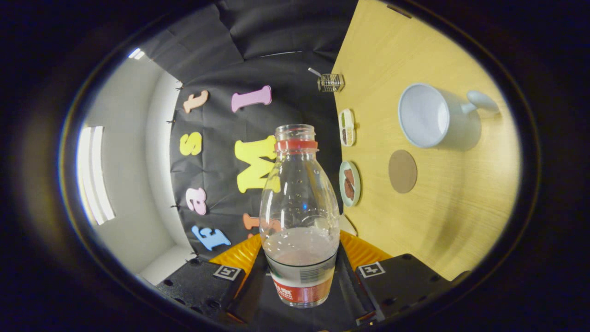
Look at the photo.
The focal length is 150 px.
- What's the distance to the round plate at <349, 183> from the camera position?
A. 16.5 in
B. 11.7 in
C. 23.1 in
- C.
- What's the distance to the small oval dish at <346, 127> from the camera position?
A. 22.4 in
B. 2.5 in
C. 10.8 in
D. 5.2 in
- A.
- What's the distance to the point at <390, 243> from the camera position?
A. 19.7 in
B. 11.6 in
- B.
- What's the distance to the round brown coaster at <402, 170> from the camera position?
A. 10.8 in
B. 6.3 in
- A.
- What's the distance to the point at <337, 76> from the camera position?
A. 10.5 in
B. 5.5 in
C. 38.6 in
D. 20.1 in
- D.
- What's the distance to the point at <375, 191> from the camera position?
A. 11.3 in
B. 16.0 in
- B.
